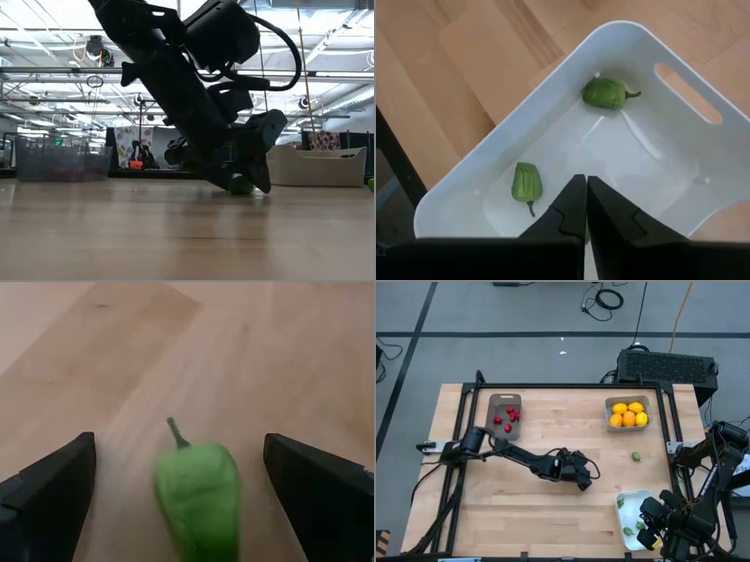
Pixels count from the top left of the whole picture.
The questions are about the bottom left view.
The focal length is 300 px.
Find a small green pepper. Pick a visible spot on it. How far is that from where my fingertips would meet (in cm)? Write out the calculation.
Where the fingertips would meet: at (179, 451), depth ≈ 11.0 cm
Small green pepper: at (197, 493), depth ≈ 9.9 cm
Ahead = object depth - fingertip depth = 9.9 - 11.0 = -1.1 cm
Right of the fingertips ≈ 0.5 cm
Down from the fingertips ≈ 1.2 cm
Total distance = √(ahead² + right² + down²) = √((-1.1)² + 0.5² + 1.2²) = 1.7 cm
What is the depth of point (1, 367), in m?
0.112
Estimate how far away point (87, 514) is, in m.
0.096
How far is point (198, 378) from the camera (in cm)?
11.6
